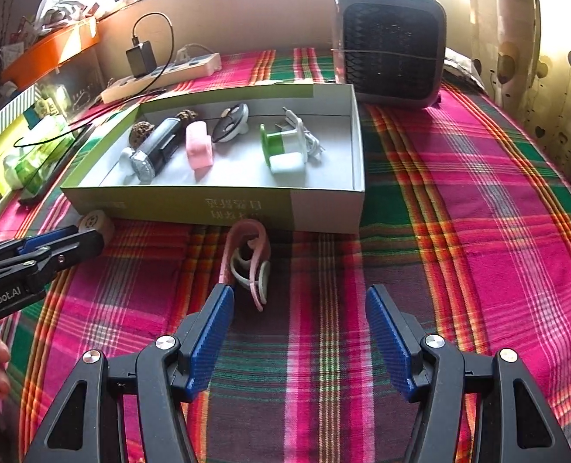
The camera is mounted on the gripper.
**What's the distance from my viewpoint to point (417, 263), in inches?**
approximately 5.5 inches

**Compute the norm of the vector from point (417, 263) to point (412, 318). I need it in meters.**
approximately 0.064 meters

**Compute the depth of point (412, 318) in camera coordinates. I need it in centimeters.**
approximately 8.4 centimeters

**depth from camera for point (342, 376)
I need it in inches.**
approximately 4.3 inches

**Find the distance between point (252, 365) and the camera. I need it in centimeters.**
approximately 11.6 centimeters

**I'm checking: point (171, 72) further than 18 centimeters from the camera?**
yes

